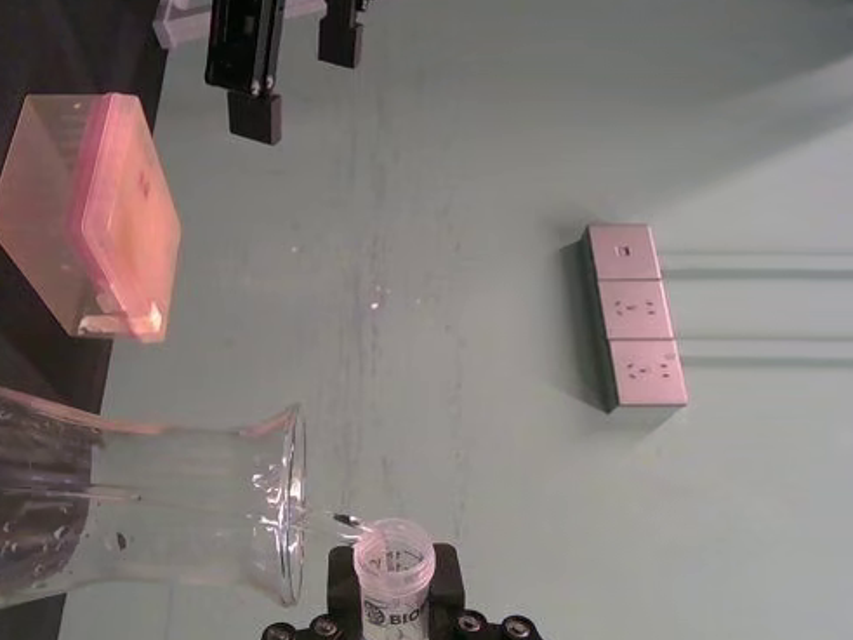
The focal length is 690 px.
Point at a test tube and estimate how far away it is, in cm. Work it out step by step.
Pixel: (393, 552)
Edge pixels: (363, 612), (426, 612)
Span in pixels = 426 − 363 = 63 px
True span ≈ 1.3 cm
Depth = focal length × true span / span in pixels = 690 × 1.3 / 63 = 14.2 cm
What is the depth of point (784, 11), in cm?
111.0
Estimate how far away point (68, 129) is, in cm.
32.0
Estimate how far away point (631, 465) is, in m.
0.793
